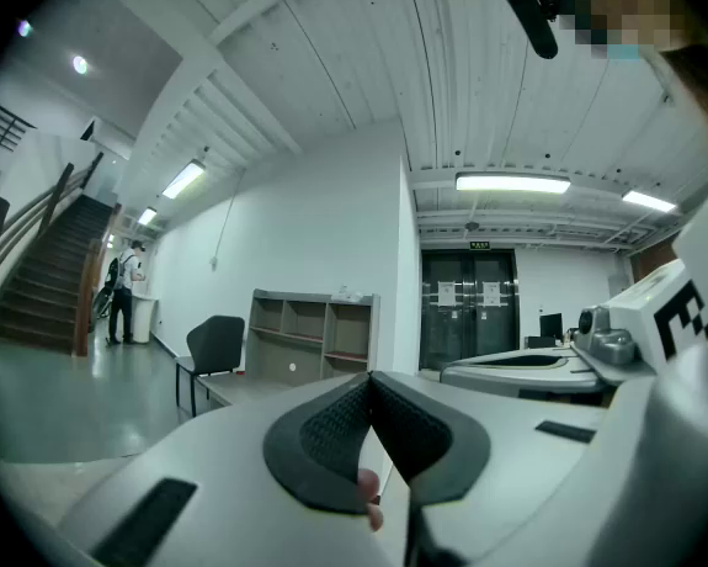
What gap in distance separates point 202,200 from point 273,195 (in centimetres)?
183.3

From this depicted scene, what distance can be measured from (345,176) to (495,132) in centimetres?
151.6

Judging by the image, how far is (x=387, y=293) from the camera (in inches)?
39.58

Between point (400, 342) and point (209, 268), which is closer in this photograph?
point (400, 342)

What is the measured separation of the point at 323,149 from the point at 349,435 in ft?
6.389

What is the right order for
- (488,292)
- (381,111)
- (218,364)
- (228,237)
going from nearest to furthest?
(218,364), (381,111), (228,237), (488,292)

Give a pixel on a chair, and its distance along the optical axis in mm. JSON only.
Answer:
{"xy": [214, 345], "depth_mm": 1036}

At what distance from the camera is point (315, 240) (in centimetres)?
126.8

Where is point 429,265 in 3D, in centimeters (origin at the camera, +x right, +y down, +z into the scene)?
(148.7, -35.6, 350.8)

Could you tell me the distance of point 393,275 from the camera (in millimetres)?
1014

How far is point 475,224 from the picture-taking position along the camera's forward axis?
7.024 feet

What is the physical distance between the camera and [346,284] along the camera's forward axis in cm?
110.8

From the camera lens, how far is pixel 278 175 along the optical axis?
164.8 cm

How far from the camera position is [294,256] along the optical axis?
1.311m

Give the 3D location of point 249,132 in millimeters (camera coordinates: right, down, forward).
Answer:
(-1110, -1564, 1489)

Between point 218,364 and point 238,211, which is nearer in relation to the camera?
point 218,364

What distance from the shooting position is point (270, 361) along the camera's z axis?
1200 millimetres

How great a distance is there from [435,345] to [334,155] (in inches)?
131.06
